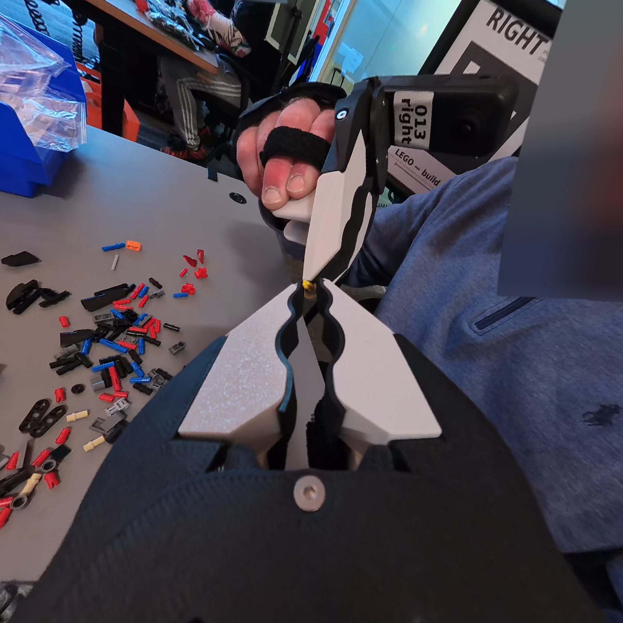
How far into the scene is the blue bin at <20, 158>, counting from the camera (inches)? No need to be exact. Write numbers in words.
ten inches
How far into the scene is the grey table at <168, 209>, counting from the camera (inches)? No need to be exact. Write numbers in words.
sixteen inches
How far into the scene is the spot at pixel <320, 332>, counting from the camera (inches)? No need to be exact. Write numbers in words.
fifty-five inches
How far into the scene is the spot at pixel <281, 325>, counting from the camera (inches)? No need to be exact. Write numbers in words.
four inches
